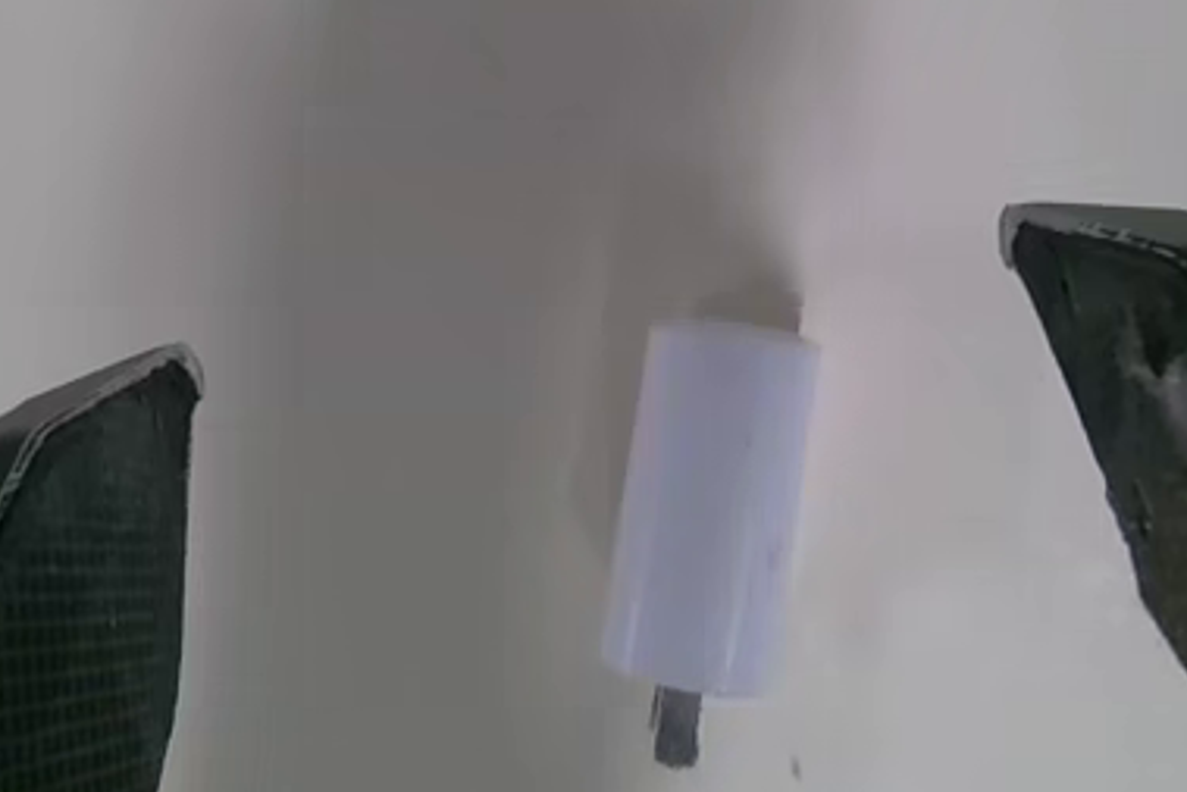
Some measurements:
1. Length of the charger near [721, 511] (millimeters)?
66 millimeters
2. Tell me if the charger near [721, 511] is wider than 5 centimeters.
No
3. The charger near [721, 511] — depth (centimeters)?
18.5 centimeters
